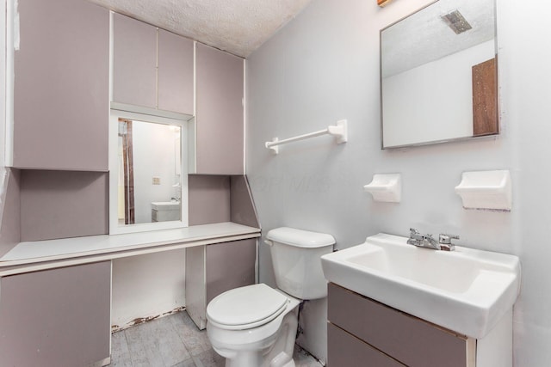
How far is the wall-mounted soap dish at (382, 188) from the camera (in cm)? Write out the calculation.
Opposite edges: (363, 187), (401, 187)
Actual span ≈ 17.3 cm
Span in pixels = 401 - 363 = 38 px
Focal length ≈ 240 px
Depth = focal length · actual span / span in pixels = 240 · 17.3 / 38 = 109.3 cm
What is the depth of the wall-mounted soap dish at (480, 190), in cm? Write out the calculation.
Opposite edges: (455, 190), (511, 190)
Actual span ≈ 19.3 cm
Span in pixels = 511 - 455 = 56 px
Depth = focal length · actual span / span in pixels = 240 · 19.3 / 56 = 82.7 cm
